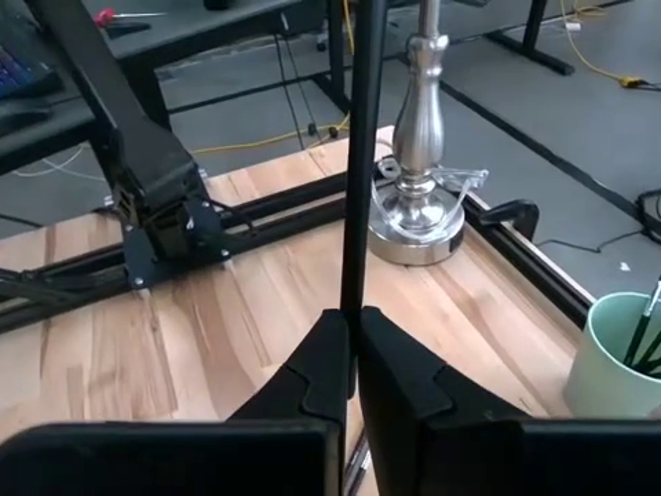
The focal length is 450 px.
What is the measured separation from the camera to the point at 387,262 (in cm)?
55.3

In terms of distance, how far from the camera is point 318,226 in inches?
23.90

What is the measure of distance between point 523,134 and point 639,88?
34.19 inches

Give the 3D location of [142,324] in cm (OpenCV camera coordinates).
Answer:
(-21.3, 8.7, 49.8)

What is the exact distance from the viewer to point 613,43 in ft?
9.729

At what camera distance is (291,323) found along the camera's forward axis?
1.620ft

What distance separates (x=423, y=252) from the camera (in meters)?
0.534

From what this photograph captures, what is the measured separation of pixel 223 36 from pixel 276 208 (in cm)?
44.0

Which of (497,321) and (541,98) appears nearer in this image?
(497,321)

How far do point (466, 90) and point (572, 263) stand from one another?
1.420 metres

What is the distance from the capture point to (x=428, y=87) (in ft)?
1.460

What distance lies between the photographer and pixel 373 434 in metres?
0.083

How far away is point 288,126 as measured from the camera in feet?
8.103

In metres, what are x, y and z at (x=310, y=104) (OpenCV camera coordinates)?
(-0.121, -0.853, 2.648)

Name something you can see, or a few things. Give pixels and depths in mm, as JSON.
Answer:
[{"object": "thin dark-handled paintbrush", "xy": [355, 166], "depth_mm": 93}]

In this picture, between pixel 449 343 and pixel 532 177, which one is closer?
pixel 449 343

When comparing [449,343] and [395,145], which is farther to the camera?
[395,145]

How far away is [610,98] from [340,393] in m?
2.992
